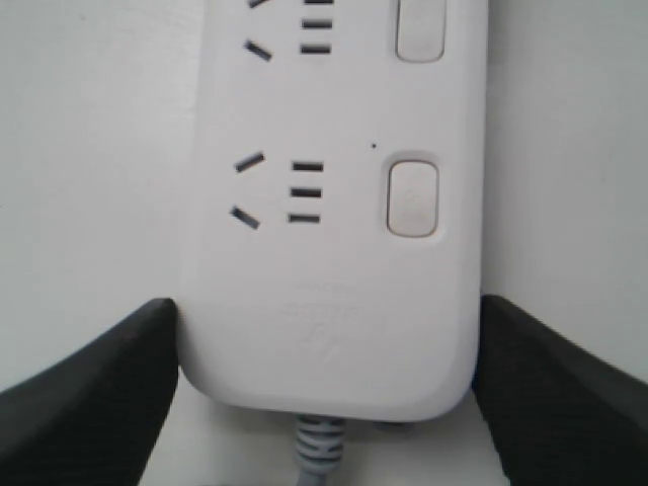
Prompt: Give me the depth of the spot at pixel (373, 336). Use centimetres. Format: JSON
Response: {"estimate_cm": 10.9}

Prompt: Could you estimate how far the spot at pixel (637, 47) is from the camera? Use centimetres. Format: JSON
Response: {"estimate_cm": 14.0}

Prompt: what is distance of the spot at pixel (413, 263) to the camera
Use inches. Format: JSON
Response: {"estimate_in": 4.3}

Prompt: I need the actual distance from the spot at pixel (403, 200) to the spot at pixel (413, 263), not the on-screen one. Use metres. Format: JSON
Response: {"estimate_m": 0.014}

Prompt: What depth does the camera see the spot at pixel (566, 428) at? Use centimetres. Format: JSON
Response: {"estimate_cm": 6.8}

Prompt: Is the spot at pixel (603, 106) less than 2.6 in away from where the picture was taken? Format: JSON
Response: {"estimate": false}

